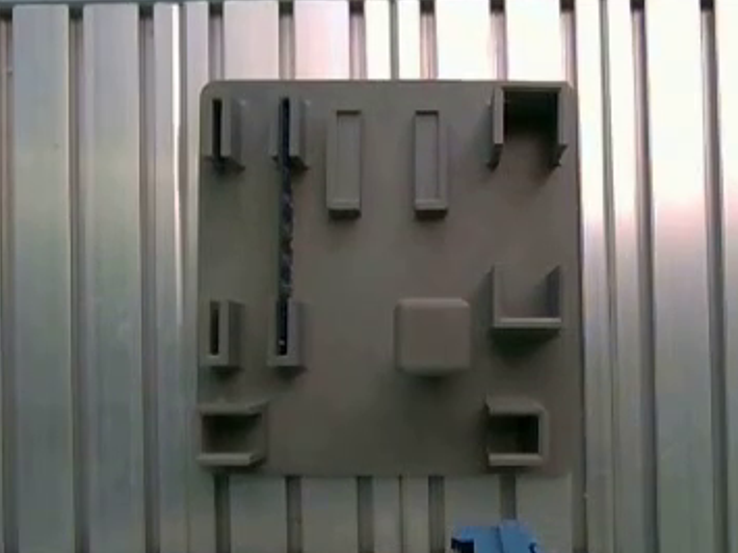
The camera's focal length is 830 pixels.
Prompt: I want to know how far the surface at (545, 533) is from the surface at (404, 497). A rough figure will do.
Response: approx. 8cm

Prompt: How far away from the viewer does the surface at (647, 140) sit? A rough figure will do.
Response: approx. 46cm

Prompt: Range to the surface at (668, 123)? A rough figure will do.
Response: approx. 46cm

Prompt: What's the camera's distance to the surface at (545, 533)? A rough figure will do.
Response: approx. 43cm

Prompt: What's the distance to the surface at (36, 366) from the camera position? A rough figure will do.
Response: approx. 47cm

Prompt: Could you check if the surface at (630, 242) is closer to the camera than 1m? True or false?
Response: true

